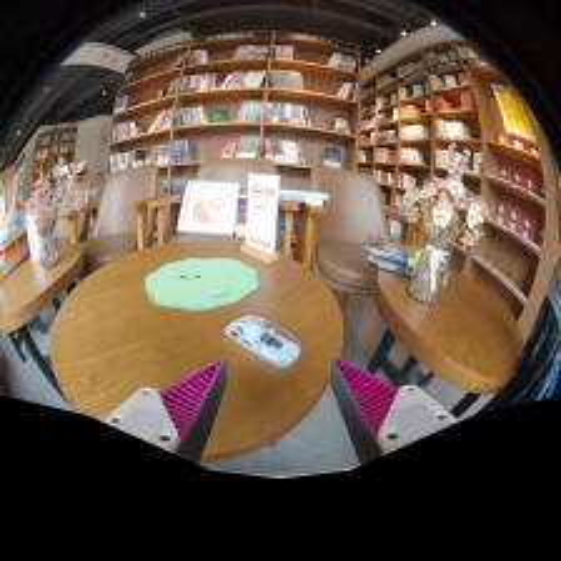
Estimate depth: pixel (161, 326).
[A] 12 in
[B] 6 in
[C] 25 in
[A] 12 in
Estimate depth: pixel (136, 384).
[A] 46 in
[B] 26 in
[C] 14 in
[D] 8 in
[D] 8 in
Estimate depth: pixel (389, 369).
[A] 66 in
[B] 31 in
[B] 31 in
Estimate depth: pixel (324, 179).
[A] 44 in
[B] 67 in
[A] 44 in
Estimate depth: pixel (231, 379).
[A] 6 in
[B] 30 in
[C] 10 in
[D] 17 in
[C] 10 in
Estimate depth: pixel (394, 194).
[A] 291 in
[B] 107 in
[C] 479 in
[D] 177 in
[B] 107 in
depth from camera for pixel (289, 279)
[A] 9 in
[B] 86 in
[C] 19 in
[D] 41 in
[C] 19 in
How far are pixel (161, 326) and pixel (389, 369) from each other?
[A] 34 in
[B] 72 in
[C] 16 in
[A] 34 in
